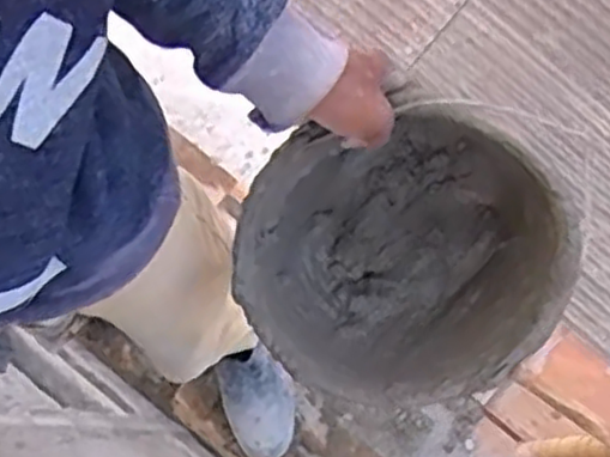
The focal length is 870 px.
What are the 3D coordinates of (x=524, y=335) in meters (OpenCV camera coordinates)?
(0.164, 0.080, 0.645)

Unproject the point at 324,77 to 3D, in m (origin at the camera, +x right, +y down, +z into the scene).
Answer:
(0.012, -0.092, 0.528)

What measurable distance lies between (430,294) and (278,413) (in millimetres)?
607

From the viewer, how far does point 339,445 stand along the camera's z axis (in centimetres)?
130.8

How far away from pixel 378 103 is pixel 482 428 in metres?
0.875

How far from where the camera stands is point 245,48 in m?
0.513

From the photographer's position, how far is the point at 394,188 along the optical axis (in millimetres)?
751

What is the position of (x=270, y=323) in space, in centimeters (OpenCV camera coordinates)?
(-2.7, 7.4, 67.8)

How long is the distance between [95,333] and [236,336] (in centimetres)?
43.1

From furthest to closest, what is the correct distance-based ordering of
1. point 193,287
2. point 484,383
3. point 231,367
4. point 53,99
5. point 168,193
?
point 231,367 > point 193,287 > point 484,383 > point 168,193 > point 53,99

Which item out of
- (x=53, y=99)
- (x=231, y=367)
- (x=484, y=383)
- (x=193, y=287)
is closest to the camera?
(x=53, y=99)

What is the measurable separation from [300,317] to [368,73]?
232mm

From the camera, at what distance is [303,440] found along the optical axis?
1.298 meters

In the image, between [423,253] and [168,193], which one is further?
[423,253]

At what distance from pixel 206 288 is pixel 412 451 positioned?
68.3 cm

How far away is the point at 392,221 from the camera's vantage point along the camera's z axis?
766 mm

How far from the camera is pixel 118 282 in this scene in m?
0.596

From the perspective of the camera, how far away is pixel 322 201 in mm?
751

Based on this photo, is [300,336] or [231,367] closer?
[300,336]

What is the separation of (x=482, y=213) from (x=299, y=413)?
63.5 centimetres

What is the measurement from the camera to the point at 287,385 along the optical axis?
1.310 meters

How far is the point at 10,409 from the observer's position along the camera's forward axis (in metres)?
2.137

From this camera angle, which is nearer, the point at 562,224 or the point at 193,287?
the point at 562,224
